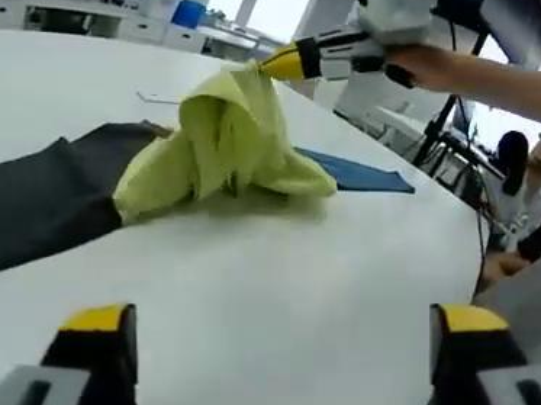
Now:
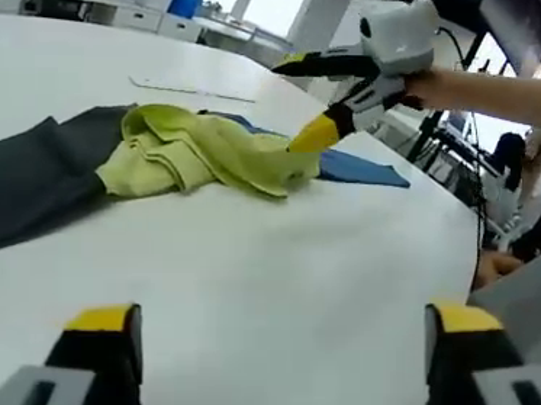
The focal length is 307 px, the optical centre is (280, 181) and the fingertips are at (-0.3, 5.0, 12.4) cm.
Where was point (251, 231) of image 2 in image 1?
[260, 243]
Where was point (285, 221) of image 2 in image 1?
[292, 232]
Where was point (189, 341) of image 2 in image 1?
[195, 349]
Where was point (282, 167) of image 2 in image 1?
[288, 176]
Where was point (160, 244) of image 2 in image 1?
[171, 256]
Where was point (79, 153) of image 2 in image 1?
[91, 171]
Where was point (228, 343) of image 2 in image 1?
[234, 349]
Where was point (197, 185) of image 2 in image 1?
[206, 196]
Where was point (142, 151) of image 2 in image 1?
[153, 164]
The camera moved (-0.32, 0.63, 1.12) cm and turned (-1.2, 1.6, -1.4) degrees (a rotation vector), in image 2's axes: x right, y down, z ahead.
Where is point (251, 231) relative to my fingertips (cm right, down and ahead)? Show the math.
Match in image 1: (260, 243)
Lens distortion: small
Without the rotation = (260, 243) rotated by (1.2, -1.6, 1.4) degrees = (250, 236)
Shift in y = 236 − 231 = 5 px, too small to triangulate
Depth by eye ≈ 28.0 cm
Right of the camera = (x − centre x) × depth / focal length = (251 − 280) × 28.0 / 307 = -2.6 cm
Down from the camera = (y − centre y) × depth / focal length = (231 − 181) × 28.0 / 307 = 4.6 cm
Offset = (right, down, depth) − fingertips = (-2.6, 4.6, 28.0) − (-0.3, 5.0, 12.4) = (-2.3, -0.4, 15.6) cm
Between the fingers? no
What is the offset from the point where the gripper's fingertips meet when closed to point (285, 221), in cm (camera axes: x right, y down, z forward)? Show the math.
Match in image 1: (292, 232)
Lens distortion: small
Without the rotation = (292, 232) rotated by (1.2, -1.6, 1.4) degrees = (282, 226)
Shift in y = 226 − 221 = 5 px, too small to triangulate
Depth by eye ≈ 31.9 cm
Right of the camera = (x − centre x) × depth / focal length = (285 − 280) × 31.9 / 307 = 0.5 cm
Down from the camera = (y − centre y) × depth / focal length = (221 − 181) × 31.9 / 307 = 4.2 cm
Offset = (right, down, depth) − fingertips = (0.5, 4.2, 31.9) − (-0.3, 5.0, 12.4) = (0.8, -0.8, 19.5) cm
Between the fingers? no
